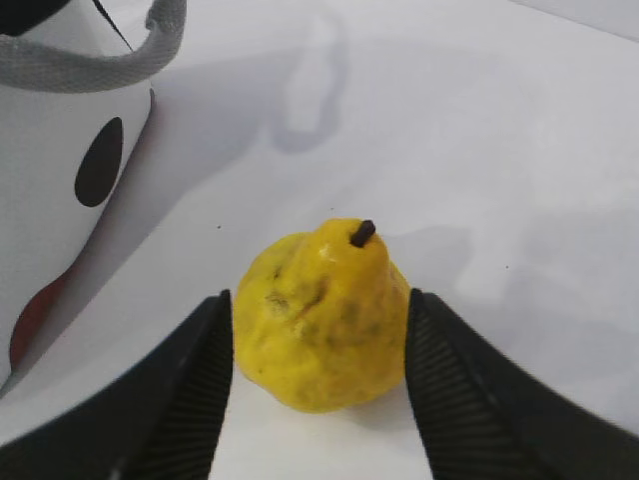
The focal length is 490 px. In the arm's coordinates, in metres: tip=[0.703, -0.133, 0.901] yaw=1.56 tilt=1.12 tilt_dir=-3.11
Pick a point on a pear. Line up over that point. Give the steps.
Pear: pixel (321, 315)
Spot straight below the gripper: (327, 399)
Gap right in the picture ≈ 0.000 m
Gap up in the picture ≈ 0.018 m
Picture right, in the arm's axes = (cos(yaw), sin(yaw)) = (cos(1.56), sin(1.56)) = (0.011, 1.000)
Picture up, in the arm's axes = (-sin(yaw), cos(yaw)) = (-1.000, 0.011)
Move = gap right × picture right + gap up × picture up = 0.000 × (0.011, 1.000) + 0.018 × (-1.000, 0.011) = (-0.018, 0.000) m
Goal = tip + move = (0.703, -0.133) + (-0.018, 0.000) = (0.685, -0.133) m
Length of the move = √((-0.018)² + 0.000²) = 0.018 m
Lined up already (within 0.02 m)? 0.018 < 0.02, so yes
